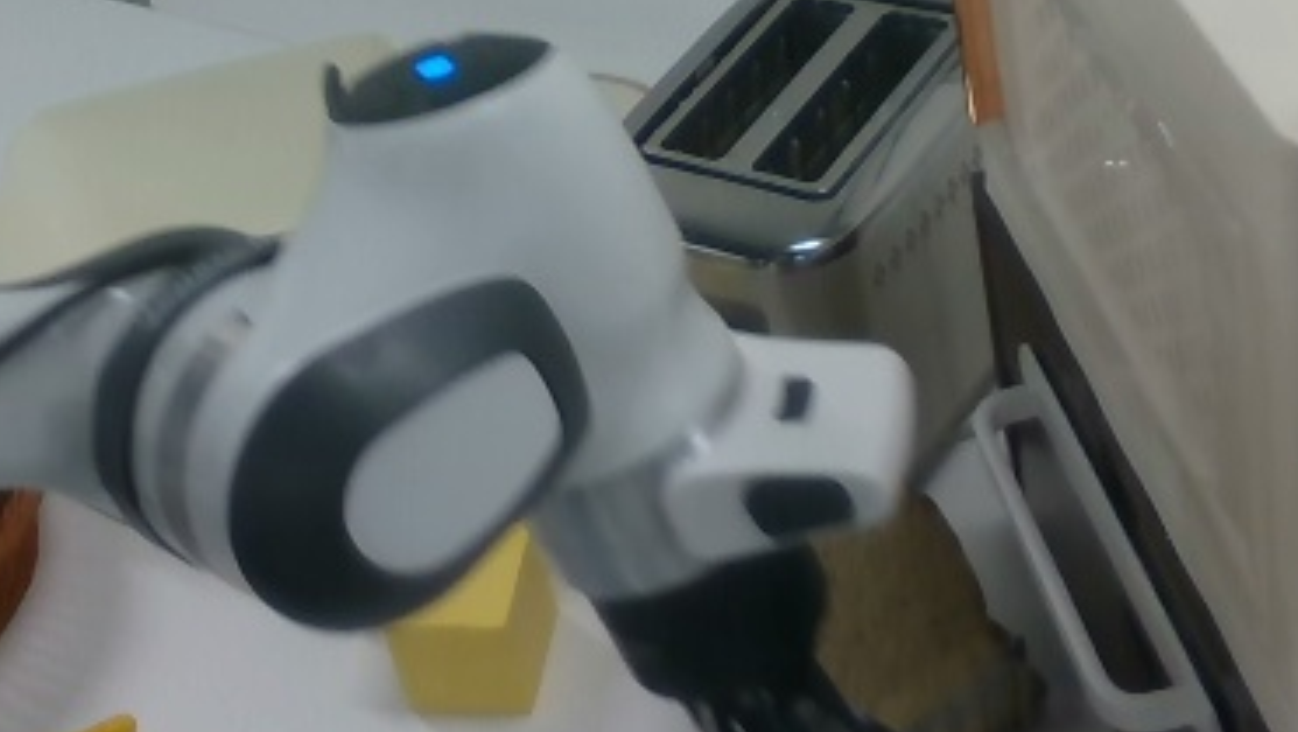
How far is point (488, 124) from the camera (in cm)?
59.8
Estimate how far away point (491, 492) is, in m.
0.588
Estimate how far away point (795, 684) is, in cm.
68.7
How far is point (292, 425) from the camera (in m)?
0.570
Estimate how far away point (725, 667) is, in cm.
67.9
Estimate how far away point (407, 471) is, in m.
0.574
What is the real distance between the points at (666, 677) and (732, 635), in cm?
2.9
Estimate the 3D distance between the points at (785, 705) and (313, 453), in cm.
21.3
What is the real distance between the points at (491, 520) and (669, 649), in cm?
12.2
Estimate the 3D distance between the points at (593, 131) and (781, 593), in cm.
17.3
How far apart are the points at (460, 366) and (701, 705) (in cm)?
18.2
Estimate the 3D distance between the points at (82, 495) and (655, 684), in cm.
19.6
